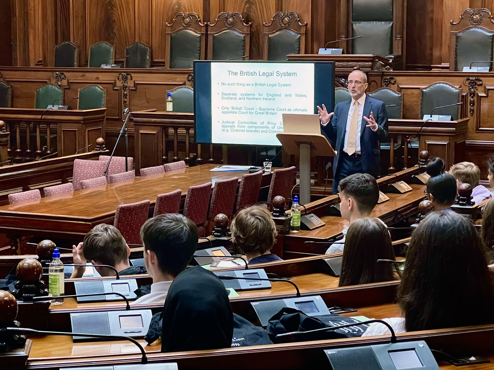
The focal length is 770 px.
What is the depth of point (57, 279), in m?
2.869
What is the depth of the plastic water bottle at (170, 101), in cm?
893.8
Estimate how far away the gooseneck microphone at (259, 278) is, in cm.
287.5
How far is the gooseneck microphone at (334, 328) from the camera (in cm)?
210.2
